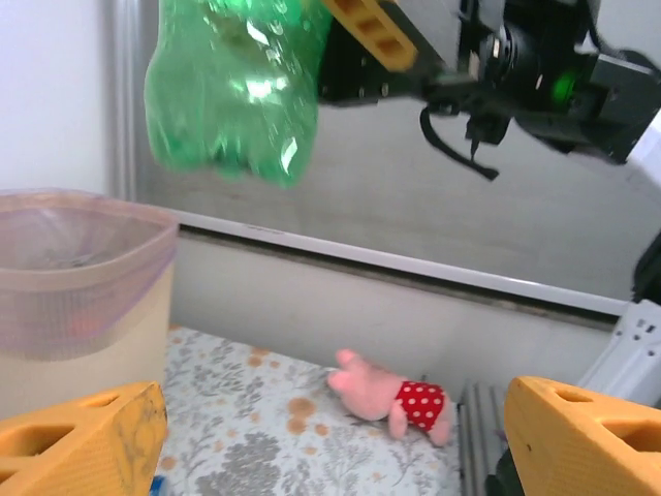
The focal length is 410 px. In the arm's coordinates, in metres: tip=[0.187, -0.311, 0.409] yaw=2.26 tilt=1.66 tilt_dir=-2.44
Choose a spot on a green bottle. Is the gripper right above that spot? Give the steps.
Green bottle: pixel (232, 88)
Spot straight below the gripper: below the picture
Gap right in the picture ≈ -0.038 m
Gap up in the picture ≈ 0.057 m
Picture right, in the arm's axes = (cos(yaw), sin(yaw)) = (cos(2.26), sin(2.26)) = (-0.636, 0.772)
Picture up, in the arm's axes = (-sin(yaw), cos(yaw)) = (-0.772, -0.636)
Move = gap right × picture right + gap up × picture up = -0.038 × (-0.636, 0.772) + 0.057 × (-0.772, -0.636) = (-0.020, -0.066) m
New position = tip + move = (0.187, -0.311) + (-0.020, -0.066) = (0.167, -0.377) m
Length of the move = √((-0.020)² + (-0.066)²) = 0.069 m
Lined up (within 0.02 m)? 0.069 ≥ 0.02, so no
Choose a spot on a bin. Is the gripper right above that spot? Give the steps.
Bin: pixel (83, 300)
Spot straight below the gripper: below the picture
Gap right in the picture ≈ -0.224 m
Gap up in the picture ≈ 0.264 m
Picture right, in the arm's axes = (cos(yaw), sin(yaw)) = (cos(2.26), sin(2.26)) = (-0.636, 0.772)
Picture up, in the arm's axes = (-sin(yaw), cos(yaw)) = (-0.772, -0.636)
Move = gap right × picture right + gap up × picture up = -0.224 × (-0.636, 0.772) + 0.264 × (-0.772, -0.636) = (-0.061, -0.341) m
New position = tip + move = (0.187, -0.311) + (-0.061, -0.341) = (0.126, -0.652) m
Length of the move = √((-0.061)² + (-0.341)²) = 0.346 m
Lined up (within 0.02 m)? 0.346 ≥ 0.02, so no
